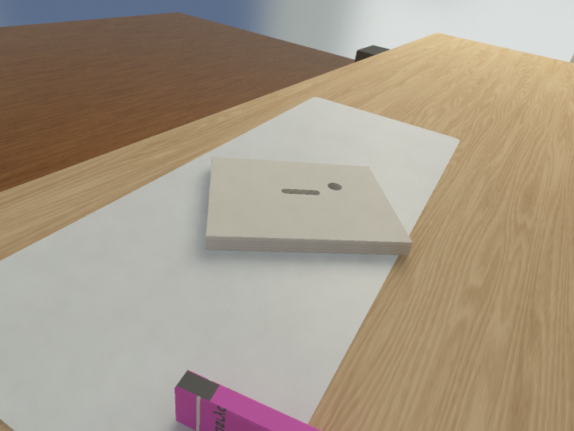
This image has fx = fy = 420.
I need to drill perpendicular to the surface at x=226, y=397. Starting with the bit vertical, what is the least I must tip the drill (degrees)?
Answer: 0 deg
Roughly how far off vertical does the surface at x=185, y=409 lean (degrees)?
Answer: 0 deg
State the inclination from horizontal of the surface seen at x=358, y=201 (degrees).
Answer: 0 deg
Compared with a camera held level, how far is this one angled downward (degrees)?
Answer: 34 deg
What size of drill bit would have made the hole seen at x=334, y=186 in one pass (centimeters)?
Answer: 1.3 cm
